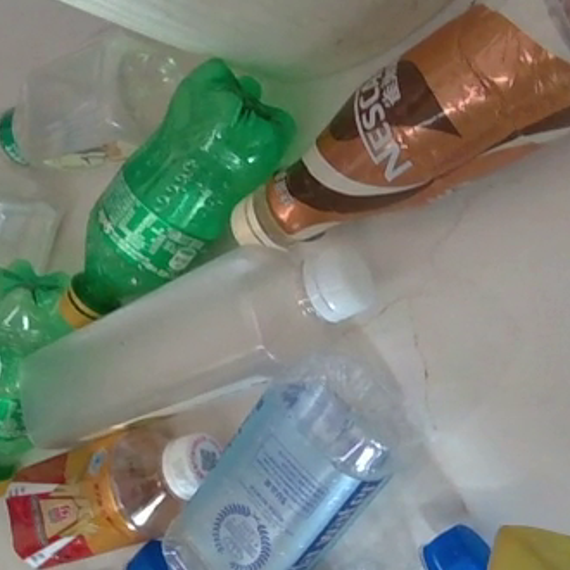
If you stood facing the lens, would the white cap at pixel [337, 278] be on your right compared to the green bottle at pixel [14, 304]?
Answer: no
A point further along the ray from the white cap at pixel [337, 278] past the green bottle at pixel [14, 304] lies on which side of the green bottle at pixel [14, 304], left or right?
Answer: left
